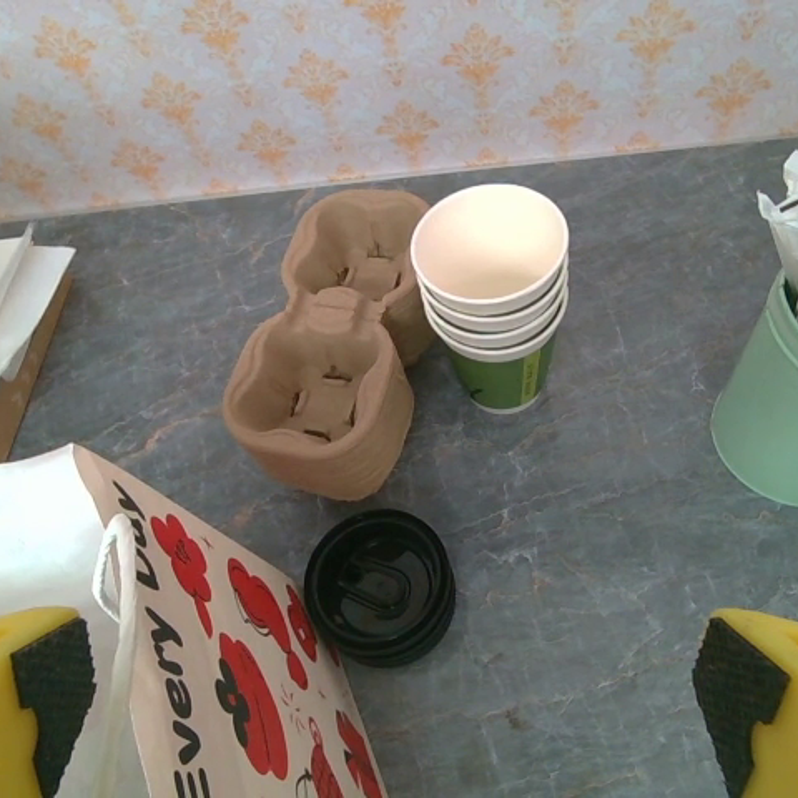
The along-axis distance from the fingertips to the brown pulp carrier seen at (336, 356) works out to 337 mm.
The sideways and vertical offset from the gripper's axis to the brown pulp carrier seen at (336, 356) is 37 mm to the left and 97 mm down.
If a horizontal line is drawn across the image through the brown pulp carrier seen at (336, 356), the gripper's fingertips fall below it.
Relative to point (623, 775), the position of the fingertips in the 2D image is higher.
